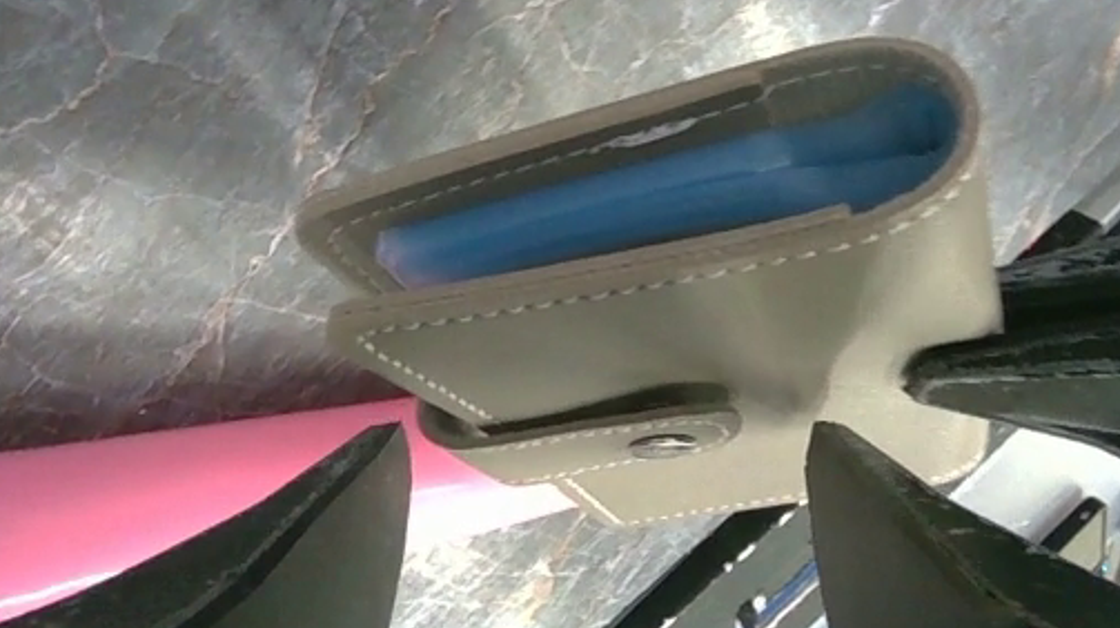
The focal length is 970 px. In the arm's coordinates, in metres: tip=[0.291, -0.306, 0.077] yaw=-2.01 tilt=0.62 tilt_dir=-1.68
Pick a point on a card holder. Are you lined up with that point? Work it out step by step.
Card holder: pixel (626, 375)
Where the gripper would land if lowered vertically: (606, 436)
Offset right in the image ≈ -0.004 m
Offset up in the image ≈ 0.023 m
Image right, in the arm's axes = (cos(yaw), sin(yaw)) = (cos(-2.01), sin(-2.01)) = (-0.425, -0.905)
Image up, in the arm's axes = (-sin(yaw), cos(yaw)) = (0.905, -0.425)
Move = offset right * image right + offset up * image up = -0.004 * (-0.425, -0.905) + 0.023 * (0.905, -0.425) = (0.023, -0.006) m
New position = tip + move = (0.291, -0.306) + (0.023, -0.006) = (0.314, -0.312) m
Length of the move = sqrt(0.023^2 + (-0.006)^2) = 0.024 m
Lined up (within 0.02 m)? 0.024 >= 0.02, so no
